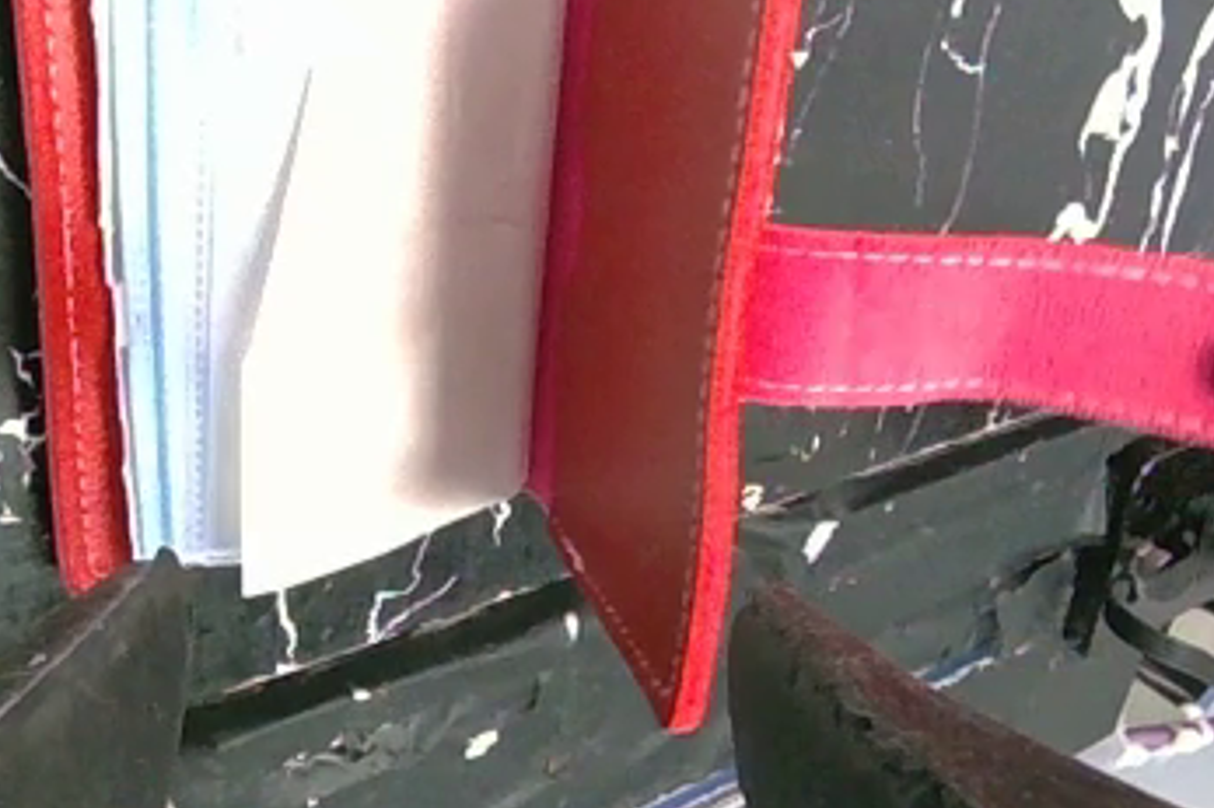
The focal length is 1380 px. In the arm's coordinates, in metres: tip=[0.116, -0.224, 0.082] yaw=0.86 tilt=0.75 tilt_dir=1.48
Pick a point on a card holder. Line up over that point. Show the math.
Card holder: at (390, 211)
Where the gripper would land: (222, 427)
Gap right in the picture ~ 0.025 m
Gap up in the picture ~ 0.027 m
Picture right, in the arm's axes = (cos(yaw), sin(yaw)) = (cos(0.86), sin(0.86)) = (0.652, 0.758)
Picture up, in the arm's axes = (-sin(yaw), cos(yaw)) = (-0.758, 0.652)
Move = gap right * picture right + gap up * picture up = 0.025 * (0.652, 0.758) + 0.027 * (-0.758, 0.652) = (-0.004, 0.037) m
Target = tip + move = (0.116, -0.224) + (-0.004, 0.037) = (0.112, -0.187) m
Length of the move = sqrt((-0.004)**2 + 0.037**2) = 0.037 m
Lined up before the move (within 0.02 m)? 0.037 >= 0.02, so no
